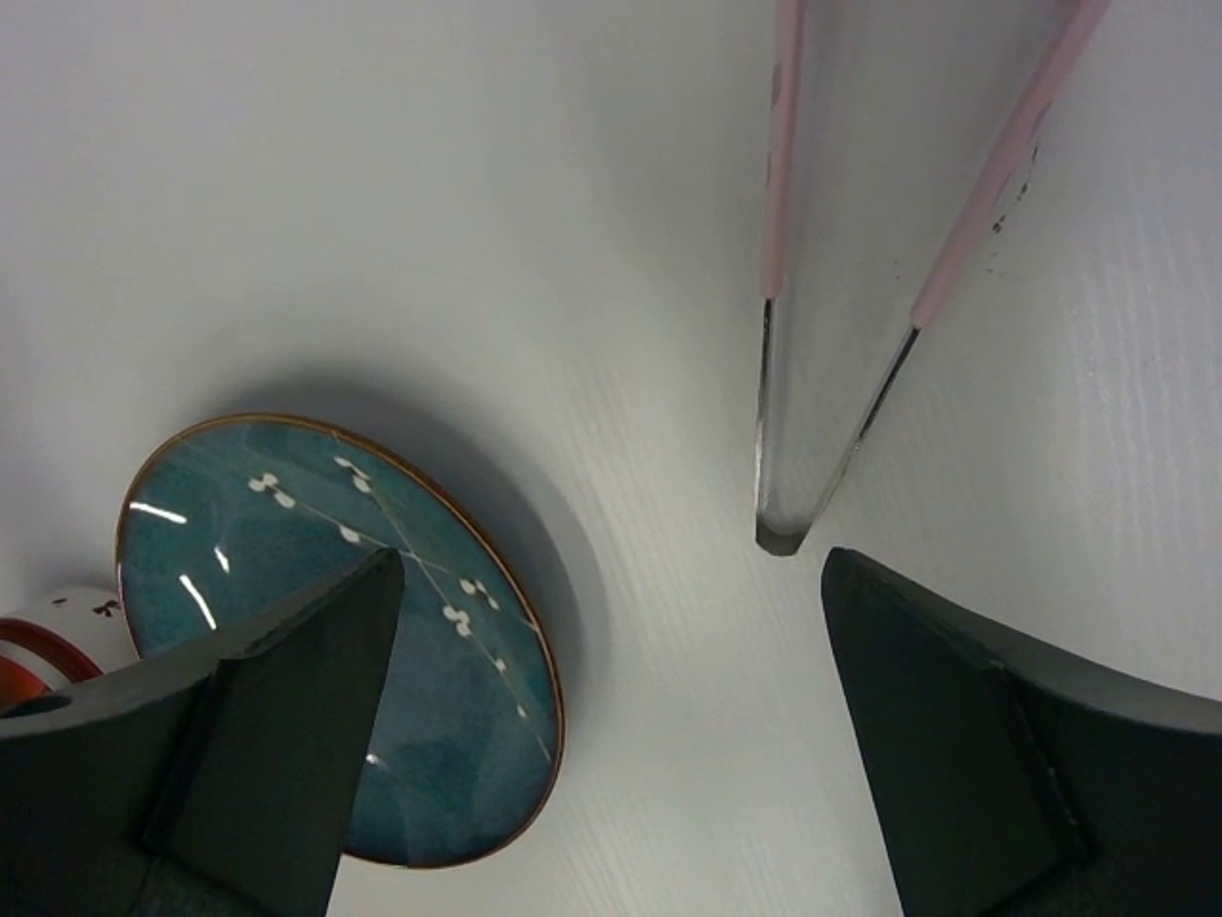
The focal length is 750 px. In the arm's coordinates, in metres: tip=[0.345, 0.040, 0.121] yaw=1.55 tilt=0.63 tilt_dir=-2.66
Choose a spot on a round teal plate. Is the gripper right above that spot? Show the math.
Round teal plate: pixel (256, 505)
Where the gripper would land: (721, 426)
Offset right in the picture ≈ -0.189 m
Offset up in the picture ≈ -0.046 m
Picture right, in the arm's axes = (cos(yaw), sin(yaw)) = (cos(1.55), sin(1.55)) = (0.021, 1.000)
Picture up, in the arm's axes = (-sin(yaw), cos(yaw)) = (-1.000, 0.021)
Move = offset right * picture right + offset up * picture up = -0.189 * (0.021, 1.000) + (-0.046) * (-1.000, 0.021) = (0.042, -0.190) m
Target = tip + move = (0.345, 0.040) + (0.042, -0.190) = (0.387, -0.150) m
Length of the move = sqrt(0.042^2 + (-0.190)^2) = 0.195 m
Lined up (within 0.02 m)? 0.195 >= 0.02, so no
